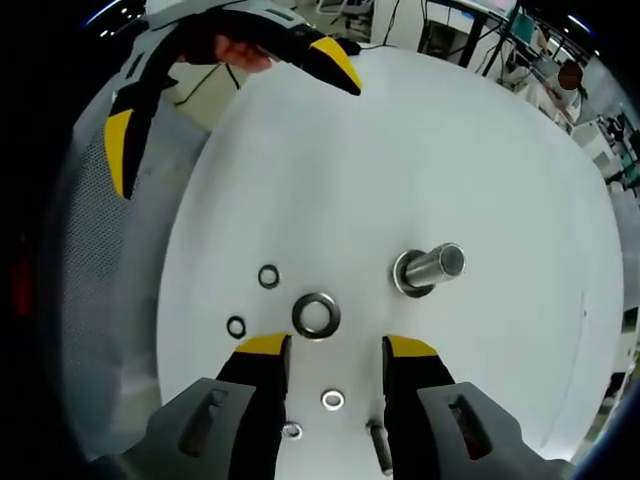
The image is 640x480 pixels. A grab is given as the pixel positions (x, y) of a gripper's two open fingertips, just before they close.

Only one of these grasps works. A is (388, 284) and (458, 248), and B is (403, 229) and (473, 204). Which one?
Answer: A

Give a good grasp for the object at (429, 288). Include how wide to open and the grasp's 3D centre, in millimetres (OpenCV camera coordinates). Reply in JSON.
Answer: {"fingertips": [[396, 236], [459, 296]], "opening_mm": 58, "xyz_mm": [64, 14, 122]}

